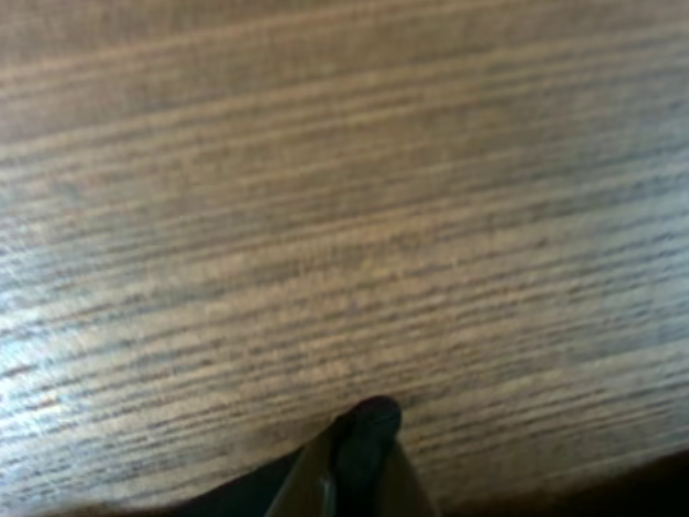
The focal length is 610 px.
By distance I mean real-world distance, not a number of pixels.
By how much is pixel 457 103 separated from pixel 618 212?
1.39 inches

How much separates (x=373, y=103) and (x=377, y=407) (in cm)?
5.3

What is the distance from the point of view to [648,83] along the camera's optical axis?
10.9 cm

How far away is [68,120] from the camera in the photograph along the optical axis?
0.336 ft

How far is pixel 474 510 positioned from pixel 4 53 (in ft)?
0.367

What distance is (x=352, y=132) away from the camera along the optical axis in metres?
0.105

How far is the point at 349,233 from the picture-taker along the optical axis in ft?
0.345

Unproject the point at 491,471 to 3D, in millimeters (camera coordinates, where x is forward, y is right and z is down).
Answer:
(106, 26, 37)

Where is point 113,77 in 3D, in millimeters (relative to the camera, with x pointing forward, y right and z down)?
(103, -39, -30)

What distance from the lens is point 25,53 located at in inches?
4.02

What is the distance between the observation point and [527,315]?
0.107m

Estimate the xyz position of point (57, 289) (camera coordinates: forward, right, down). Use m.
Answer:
(0.102, -0.048, 0.005)

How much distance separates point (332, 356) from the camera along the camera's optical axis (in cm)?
10.5

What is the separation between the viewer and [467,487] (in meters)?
0.106

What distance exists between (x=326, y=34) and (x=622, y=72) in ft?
0.177

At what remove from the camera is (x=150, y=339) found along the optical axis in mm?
103

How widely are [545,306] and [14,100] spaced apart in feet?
0.320

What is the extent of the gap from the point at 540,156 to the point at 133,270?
73 millimetres
